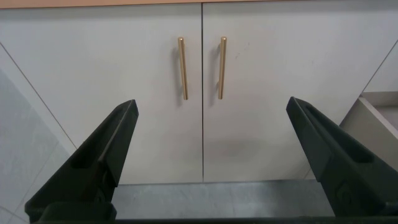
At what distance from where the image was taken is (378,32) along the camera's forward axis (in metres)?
0.349

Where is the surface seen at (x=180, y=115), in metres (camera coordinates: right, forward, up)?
(-0.041, 0.479, -0.002)

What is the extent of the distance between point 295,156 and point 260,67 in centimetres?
34.8

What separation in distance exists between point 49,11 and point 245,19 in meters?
0.314

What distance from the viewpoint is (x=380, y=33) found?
1.149 feet

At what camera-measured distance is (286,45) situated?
0.360m

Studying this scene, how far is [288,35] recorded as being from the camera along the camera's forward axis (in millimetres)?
348

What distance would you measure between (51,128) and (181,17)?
0.451m

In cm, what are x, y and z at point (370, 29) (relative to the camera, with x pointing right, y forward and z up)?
(29.4, 34.4, 14.6)

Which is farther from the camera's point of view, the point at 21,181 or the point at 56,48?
the point at 21,181

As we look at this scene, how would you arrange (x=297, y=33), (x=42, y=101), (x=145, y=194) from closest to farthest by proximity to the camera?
(x=297, y=33)
(x=42, y=101)
(x=145, y=194)

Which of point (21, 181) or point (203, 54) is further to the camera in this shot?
point (21, 181)

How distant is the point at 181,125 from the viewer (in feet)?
1.646

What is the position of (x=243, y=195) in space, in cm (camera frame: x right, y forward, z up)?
(17.3, 78.3, -31.2)

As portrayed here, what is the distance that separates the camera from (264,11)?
12.60 inches

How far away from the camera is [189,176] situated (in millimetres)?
675

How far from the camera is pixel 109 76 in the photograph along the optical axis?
404 millimetres

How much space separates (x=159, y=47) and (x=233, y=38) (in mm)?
130

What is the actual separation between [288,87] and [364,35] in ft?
0.484

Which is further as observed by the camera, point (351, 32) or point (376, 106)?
point (376, 106)

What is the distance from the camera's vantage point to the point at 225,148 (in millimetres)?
569

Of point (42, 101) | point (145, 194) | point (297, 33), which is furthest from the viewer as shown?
point (145, 194)

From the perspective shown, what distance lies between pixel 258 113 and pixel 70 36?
40.5cm
